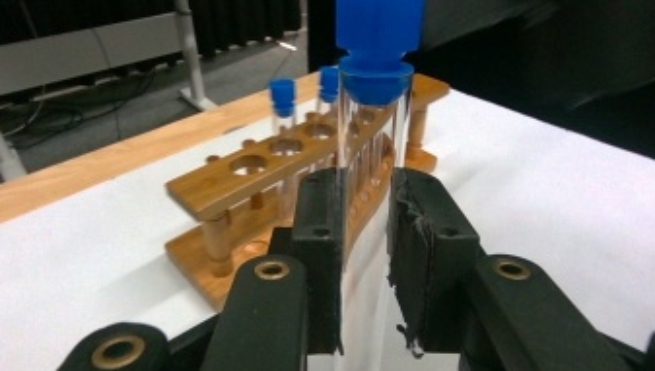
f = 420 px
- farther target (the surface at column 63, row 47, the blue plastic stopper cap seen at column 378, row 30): surface at column 63, row 47
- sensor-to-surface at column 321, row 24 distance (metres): 1.469
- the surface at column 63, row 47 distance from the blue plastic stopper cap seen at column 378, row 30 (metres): 1.752
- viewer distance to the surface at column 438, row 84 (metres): 0.357
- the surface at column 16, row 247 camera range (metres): 0.314
